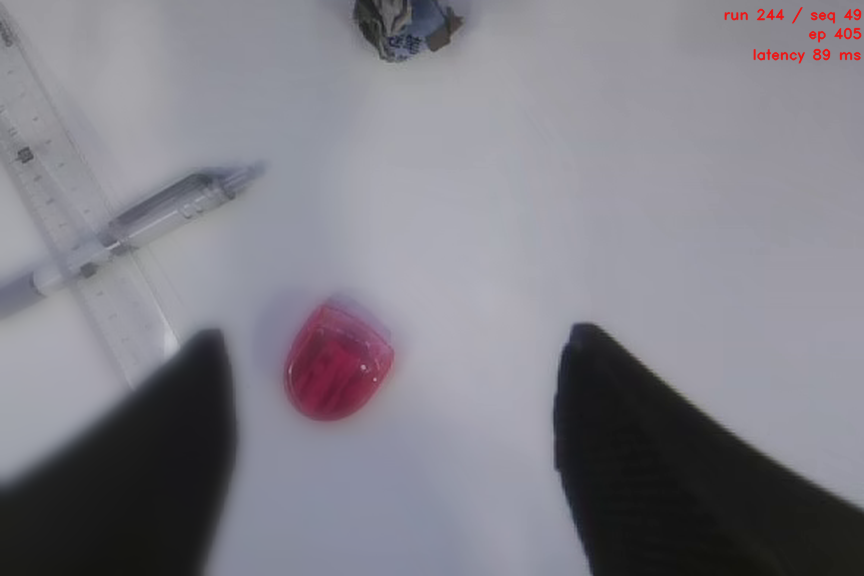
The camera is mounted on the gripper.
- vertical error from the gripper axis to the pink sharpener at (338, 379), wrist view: 0.11 metres down.
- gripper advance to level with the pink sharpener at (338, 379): 0.13 metres.
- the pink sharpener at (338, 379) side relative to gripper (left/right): Left.
